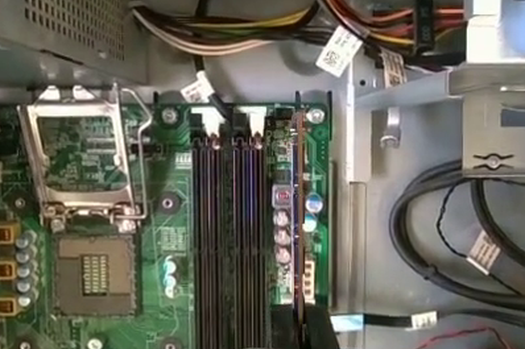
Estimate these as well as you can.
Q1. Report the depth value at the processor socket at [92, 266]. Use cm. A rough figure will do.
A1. 26 cm

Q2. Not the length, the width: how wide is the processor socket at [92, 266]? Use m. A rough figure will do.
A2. 0.04 m

